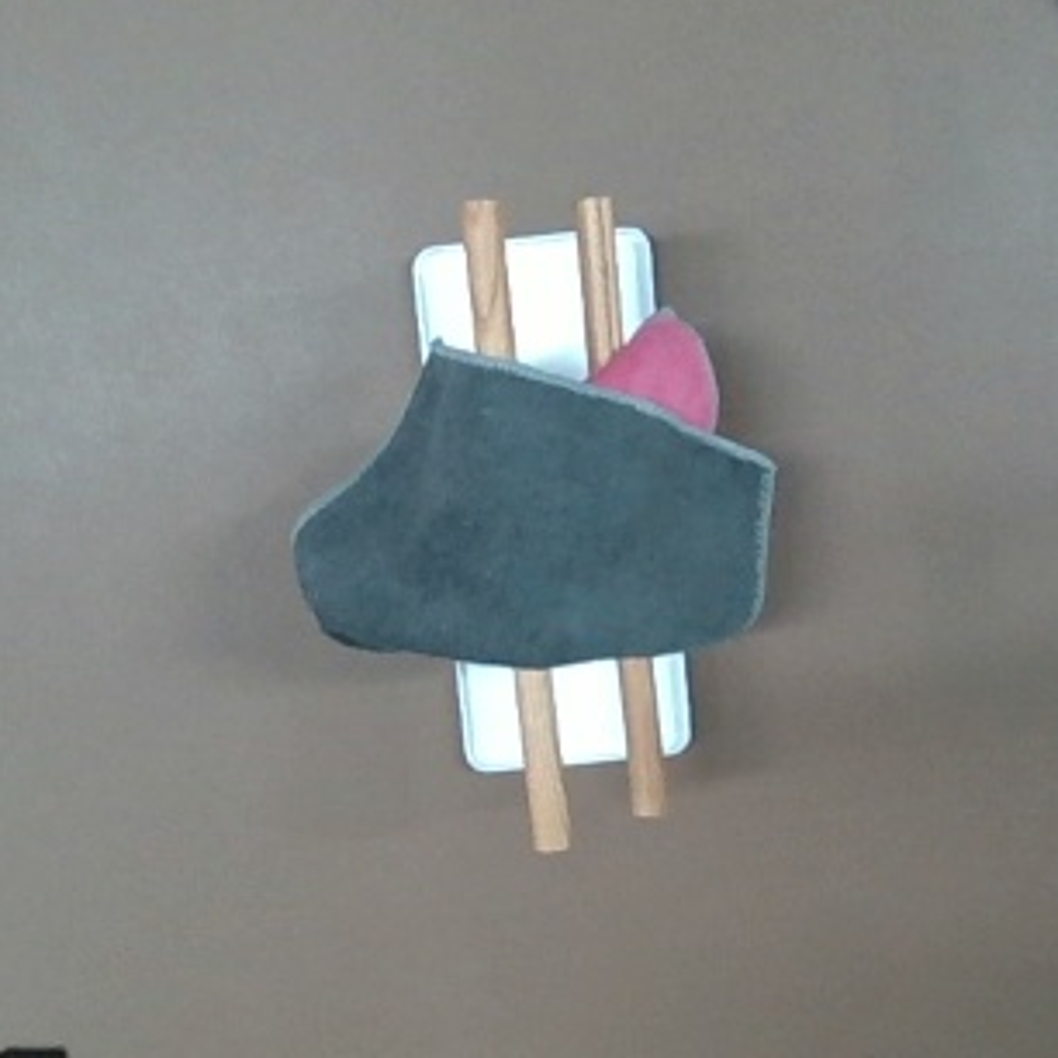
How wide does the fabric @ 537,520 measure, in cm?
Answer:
Something like 10.7 centimeters.
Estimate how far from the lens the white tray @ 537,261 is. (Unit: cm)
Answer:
Around 59.0 centimeters.
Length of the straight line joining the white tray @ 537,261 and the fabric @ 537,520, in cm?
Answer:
Roughly 16.2 centimeters.
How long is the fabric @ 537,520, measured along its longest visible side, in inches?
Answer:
Roughly 6.5 inches at its longest.
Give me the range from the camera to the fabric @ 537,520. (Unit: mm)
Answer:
Close to 485 millimeters.
